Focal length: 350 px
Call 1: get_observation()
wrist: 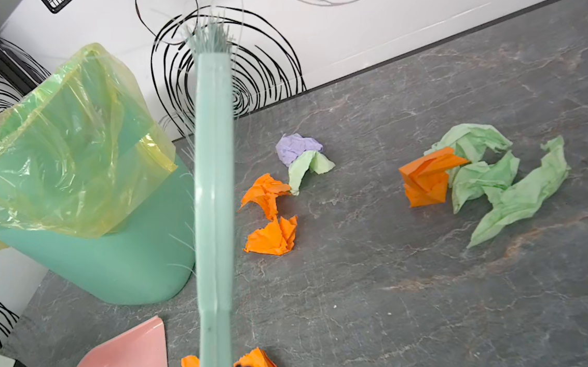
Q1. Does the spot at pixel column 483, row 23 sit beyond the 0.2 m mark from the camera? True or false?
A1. true

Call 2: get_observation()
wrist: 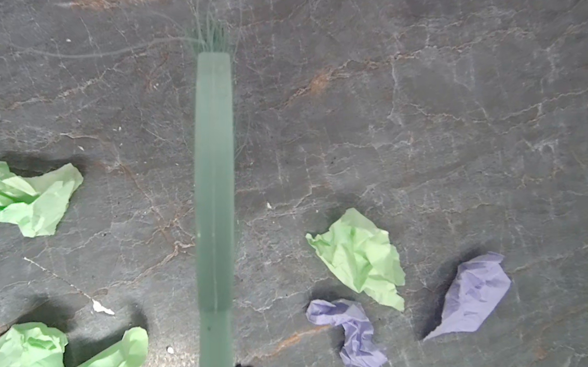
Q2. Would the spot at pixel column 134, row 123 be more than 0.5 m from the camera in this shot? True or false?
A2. false

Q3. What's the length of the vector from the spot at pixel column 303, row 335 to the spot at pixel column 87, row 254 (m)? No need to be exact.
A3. 0.16 m

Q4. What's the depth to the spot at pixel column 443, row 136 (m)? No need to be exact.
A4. 0.31 m

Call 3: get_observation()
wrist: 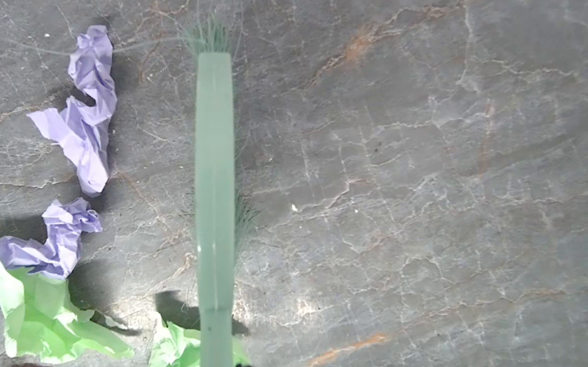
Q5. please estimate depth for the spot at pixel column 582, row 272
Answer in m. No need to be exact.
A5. 0.26 m

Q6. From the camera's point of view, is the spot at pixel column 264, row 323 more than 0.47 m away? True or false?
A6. false

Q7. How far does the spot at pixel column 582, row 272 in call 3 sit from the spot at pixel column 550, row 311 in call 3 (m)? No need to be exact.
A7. 0.03 m

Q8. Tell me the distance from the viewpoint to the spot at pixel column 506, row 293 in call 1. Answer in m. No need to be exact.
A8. 0.29 m

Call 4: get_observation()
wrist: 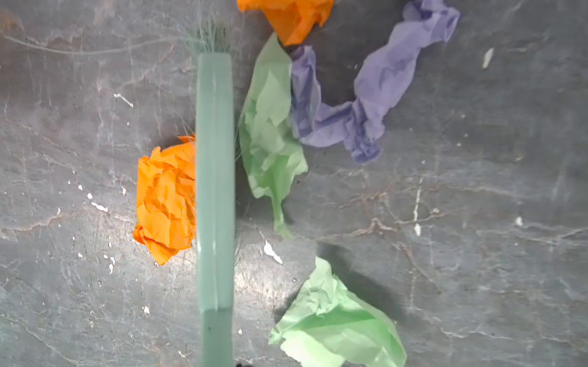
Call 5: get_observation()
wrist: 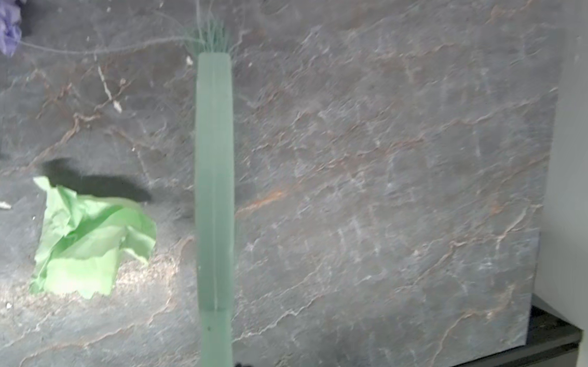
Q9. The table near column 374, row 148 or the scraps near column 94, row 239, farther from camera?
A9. the table

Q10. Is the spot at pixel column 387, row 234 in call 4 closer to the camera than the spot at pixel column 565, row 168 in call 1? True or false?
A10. true

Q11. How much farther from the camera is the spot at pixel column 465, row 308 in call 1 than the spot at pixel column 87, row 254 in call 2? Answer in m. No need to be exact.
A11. 0.09 m

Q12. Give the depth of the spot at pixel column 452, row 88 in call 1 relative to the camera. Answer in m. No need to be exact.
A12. 0.45 m

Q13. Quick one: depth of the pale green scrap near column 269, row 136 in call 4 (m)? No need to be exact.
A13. 0.21 m

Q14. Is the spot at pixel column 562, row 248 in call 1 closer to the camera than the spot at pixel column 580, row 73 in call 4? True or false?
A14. false

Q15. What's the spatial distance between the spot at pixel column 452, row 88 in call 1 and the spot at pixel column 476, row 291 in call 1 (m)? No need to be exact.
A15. 0.24 m

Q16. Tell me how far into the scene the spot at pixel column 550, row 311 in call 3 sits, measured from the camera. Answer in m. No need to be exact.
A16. 0.26 m

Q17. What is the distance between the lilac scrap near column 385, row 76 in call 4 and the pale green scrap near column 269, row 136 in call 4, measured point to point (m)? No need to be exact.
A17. 0.07 m

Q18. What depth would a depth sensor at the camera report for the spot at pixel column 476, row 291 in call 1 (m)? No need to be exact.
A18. 0.30 m

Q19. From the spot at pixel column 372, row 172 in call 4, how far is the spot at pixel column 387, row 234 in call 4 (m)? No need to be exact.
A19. 0.04 m

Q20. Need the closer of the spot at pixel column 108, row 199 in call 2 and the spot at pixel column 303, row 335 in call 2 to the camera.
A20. the spot at pixel column 108, row 199 in call 2

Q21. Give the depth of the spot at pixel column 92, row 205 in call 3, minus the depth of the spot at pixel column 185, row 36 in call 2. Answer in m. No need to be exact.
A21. -0.04 m

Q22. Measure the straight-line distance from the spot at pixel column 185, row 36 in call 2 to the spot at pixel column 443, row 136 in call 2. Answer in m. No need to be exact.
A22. 0.21 m

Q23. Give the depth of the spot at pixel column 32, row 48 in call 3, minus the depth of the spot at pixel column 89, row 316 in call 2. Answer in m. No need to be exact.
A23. -0.04 m

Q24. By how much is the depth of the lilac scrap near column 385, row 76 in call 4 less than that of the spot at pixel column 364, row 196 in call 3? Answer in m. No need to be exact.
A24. 0.03 m

